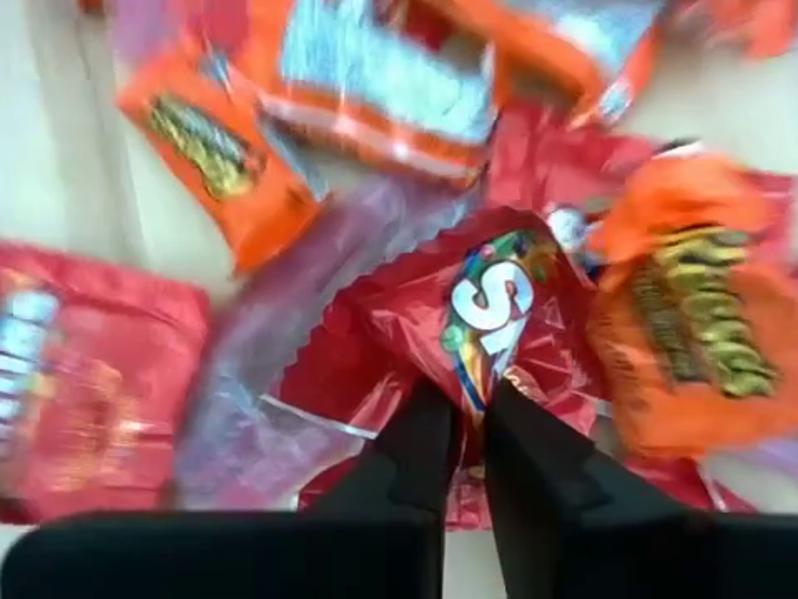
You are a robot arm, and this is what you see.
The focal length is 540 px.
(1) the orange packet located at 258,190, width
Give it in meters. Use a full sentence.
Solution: The span of the orange packet located at 258,190 from edge to edge is 0.025 meters.
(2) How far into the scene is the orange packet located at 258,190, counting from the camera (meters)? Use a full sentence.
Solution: From the lens, the orange packet located at 258,190 is about 0.134 meters away.
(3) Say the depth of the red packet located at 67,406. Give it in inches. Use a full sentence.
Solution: The distance from the camera to the red packet located at 67,406 is 5.3 inches.
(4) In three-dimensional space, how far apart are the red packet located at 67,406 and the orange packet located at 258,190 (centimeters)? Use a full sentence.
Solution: The actual distance between the red packet located at 67,406 and the orange packet located at 258,190 is close to 7.3 centimeters.
